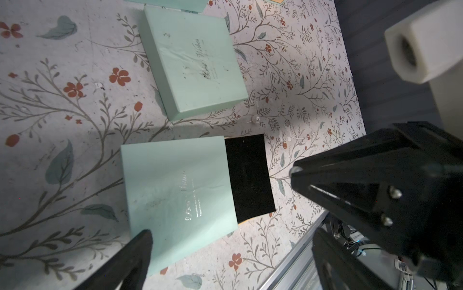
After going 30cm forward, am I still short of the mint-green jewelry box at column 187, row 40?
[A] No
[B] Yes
A
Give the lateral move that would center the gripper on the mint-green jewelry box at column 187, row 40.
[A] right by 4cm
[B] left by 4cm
B
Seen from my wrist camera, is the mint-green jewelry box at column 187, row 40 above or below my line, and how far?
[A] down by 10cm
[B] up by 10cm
B
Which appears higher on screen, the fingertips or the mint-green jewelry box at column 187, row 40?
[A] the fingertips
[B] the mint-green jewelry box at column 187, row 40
B
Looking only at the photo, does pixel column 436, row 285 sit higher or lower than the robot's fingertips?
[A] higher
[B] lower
B
